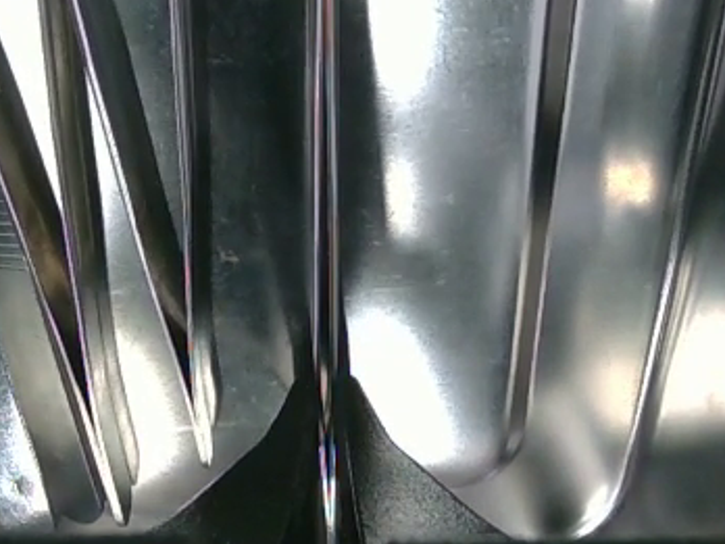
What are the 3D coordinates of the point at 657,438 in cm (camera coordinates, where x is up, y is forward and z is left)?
(-3.4, 16.3, -5.9)

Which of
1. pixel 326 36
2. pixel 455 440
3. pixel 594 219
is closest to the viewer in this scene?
pixel 326 36

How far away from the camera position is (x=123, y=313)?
0.138 metres

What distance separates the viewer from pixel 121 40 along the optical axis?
0.380ft

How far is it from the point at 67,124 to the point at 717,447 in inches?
4.89

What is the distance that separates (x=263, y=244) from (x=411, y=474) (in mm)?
51

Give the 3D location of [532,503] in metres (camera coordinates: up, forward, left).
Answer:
(-0.050, 0.173, -0.036)

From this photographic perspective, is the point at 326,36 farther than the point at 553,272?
No

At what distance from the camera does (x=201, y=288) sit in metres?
0.137

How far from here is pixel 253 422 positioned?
0.152 meters

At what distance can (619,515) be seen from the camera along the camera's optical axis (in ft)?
0.574

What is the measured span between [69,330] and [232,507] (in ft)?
0.205

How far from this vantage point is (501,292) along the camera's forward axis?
0.146m

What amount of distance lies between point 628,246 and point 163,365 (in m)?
0.086

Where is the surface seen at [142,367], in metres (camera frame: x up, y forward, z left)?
(-0.017, 0.144, 0.040)

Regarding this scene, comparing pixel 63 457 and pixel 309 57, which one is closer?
pixel 309 57

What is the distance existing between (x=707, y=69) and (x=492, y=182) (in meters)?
0.038

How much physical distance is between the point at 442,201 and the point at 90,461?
0.083 m

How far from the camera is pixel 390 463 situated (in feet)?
0.342

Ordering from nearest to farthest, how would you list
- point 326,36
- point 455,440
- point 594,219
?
point 326,36 → point 594,219 → point 455,440

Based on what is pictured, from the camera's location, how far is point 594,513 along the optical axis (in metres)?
0.177

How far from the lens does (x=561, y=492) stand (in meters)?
0.173

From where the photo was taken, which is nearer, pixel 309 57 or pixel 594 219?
pixel 309 57
